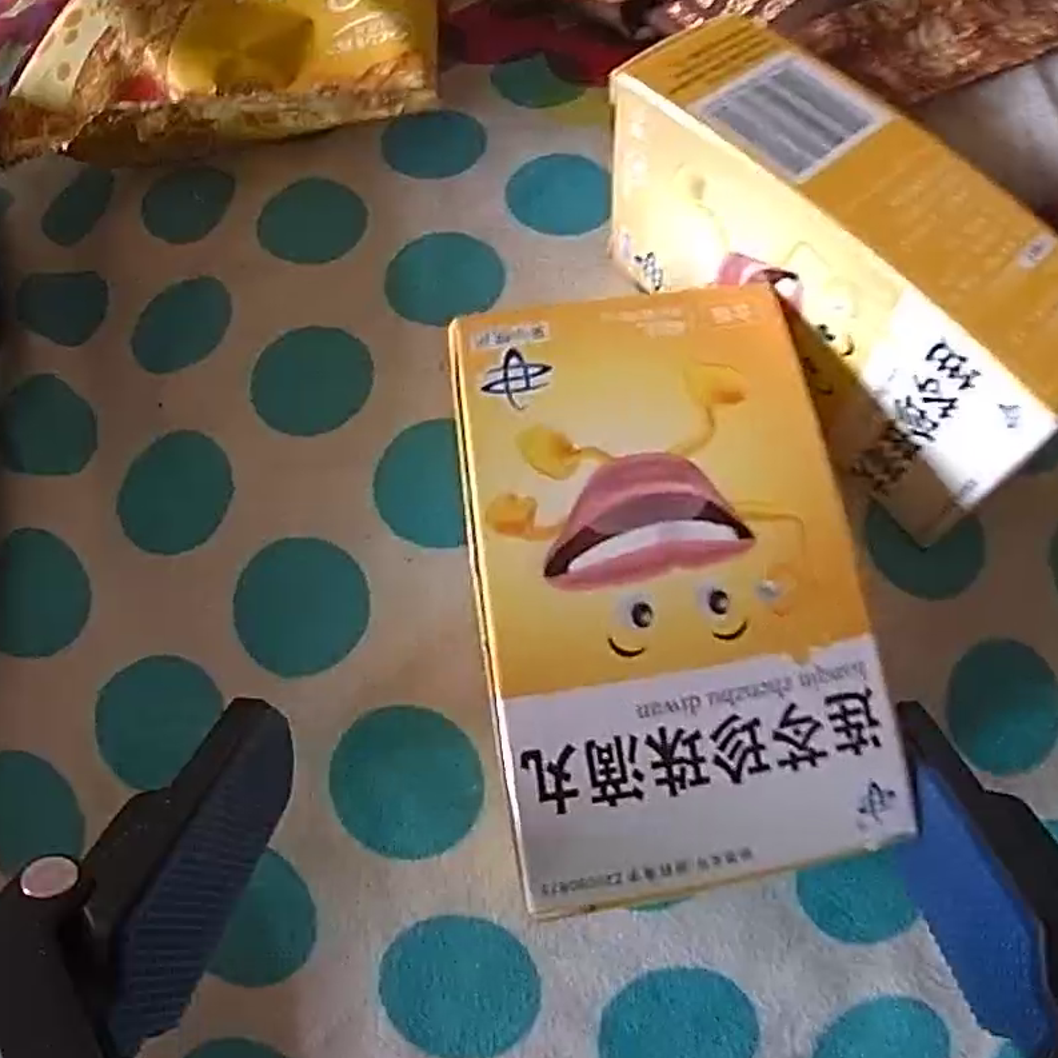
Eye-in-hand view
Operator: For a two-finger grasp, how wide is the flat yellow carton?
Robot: approx. 50 mm
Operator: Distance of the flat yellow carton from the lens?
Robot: approx. 103 mm
